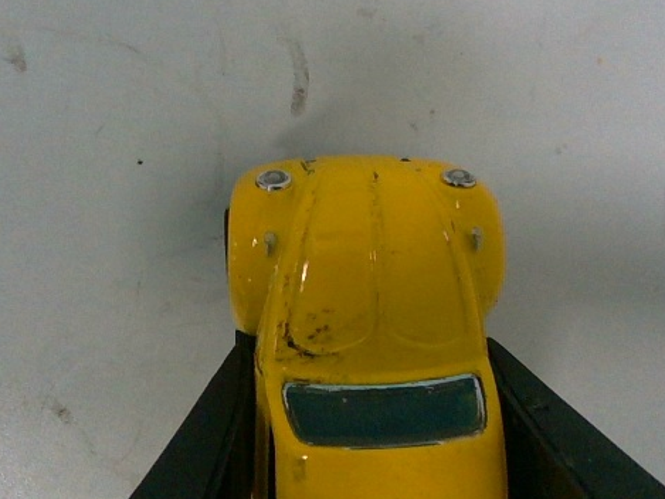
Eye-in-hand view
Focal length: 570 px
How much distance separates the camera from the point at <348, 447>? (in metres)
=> 0.073 m
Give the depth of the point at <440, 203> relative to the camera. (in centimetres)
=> 8.7 cm
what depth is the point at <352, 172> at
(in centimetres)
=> 8.8 cm
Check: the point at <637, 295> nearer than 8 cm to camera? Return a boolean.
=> False
